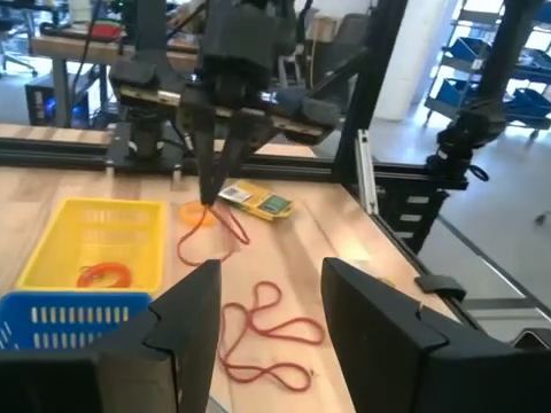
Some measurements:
With respect to the fingertips, the yellow basket at (100,230) shows up on the left side of the frame.
toward the blue basket at (39,320), the camera-relative depth direction for the yellow basket at (100,230): closer
To line up with the gripper, the blue basket at (39,320) should be shifted sideways, as seen in the image, to the right.
In this shot, the vertical image direction of the blue basket at (39,320) with respect to the yellow basket at (100,230) is down.
